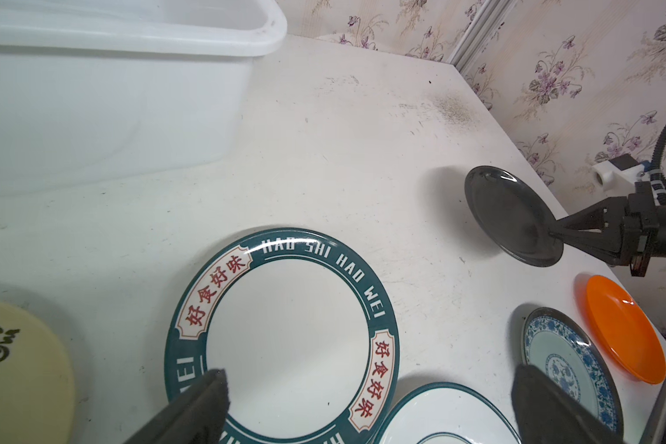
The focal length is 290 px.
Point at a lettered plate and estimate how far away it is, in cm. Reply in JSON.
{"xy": [284, 316], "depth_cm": 24.8}
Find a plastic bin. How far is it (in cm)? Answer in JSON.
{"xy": [109, 50], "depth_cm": 15.7}
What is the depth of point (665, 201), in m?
0.341
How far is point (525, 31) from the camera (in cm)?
67.6
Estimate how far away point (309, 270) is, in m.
0.278
